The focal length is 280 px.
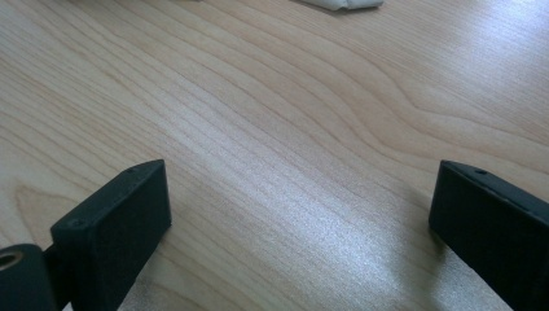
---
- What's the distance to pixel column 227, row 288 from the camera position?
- 3.5in
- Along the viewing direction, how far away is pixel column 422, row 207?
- 4.0in
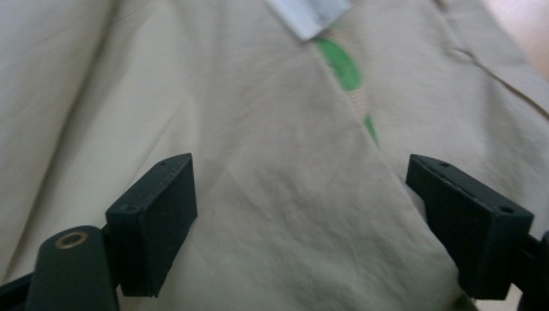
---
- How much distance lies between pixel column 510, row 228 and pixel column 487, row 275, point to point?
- 0.5in
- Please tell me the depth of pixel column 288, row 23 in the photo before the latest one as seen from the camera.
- 5.7in
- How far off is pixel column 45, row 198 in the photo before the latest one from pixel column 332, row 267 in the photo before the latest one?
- 4.2in
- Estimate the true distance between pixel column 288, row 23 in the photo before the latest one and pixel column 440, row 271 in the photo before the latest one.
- 5.0in
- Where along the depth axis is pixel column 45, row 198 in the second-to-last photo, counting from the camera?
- 4.1in
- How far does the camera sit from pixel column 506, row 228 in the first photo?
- 2.4in
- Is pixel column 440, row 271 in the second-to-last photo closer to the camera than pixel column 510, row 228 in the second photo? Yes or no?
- No
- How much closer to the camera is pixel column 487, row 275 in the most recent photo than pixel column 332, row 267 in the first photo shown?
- 0.8in
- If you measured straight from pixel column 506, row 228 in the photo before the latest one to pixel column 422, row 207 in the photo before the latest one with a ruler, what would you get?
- 1.5in
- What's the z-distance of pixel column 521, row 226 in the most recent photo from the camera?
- 2.7in
